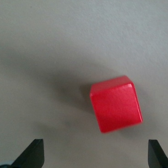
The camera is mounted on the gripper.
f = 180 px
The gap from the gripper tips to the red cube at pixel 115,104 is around 4.7 cm.
